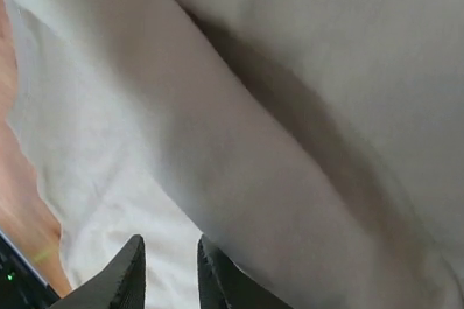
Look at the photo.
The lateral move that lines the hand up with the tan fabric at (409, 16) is 1.9 in right.
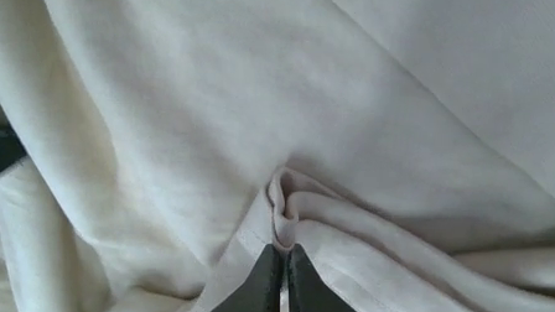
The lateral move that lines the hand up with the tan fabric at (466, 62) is 1.8 in right.
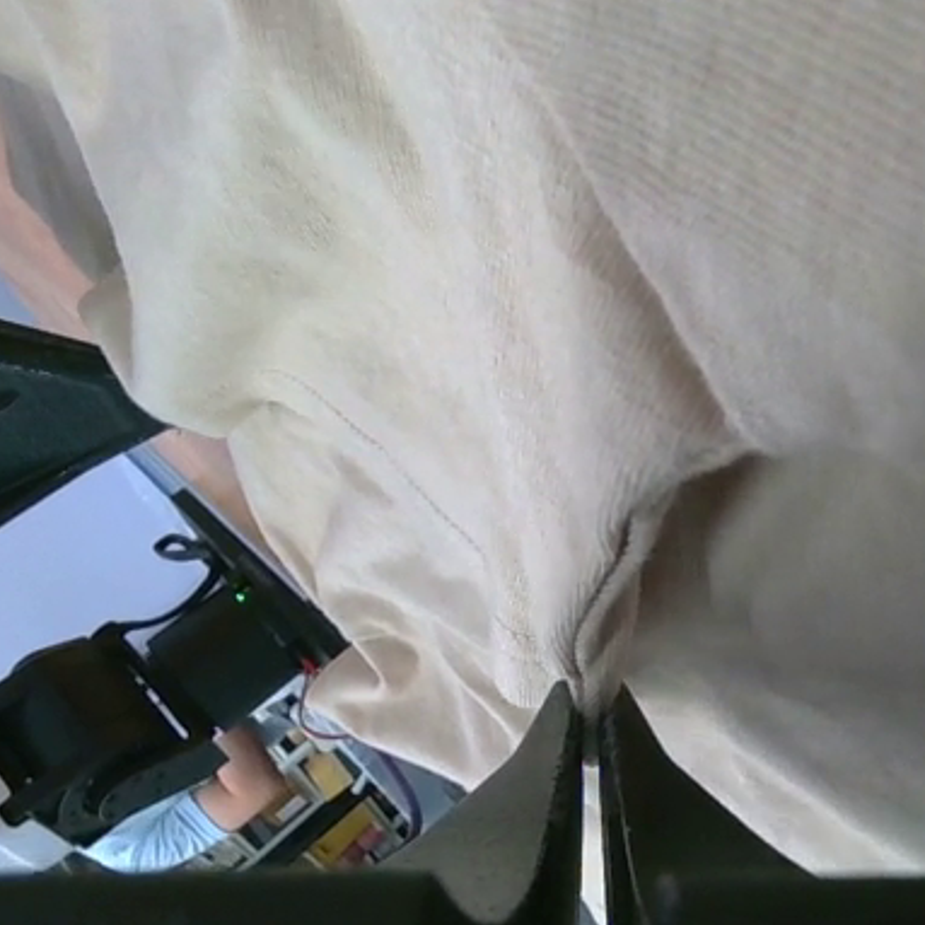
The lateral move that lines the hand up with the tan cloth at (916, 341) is 1.1 in right.
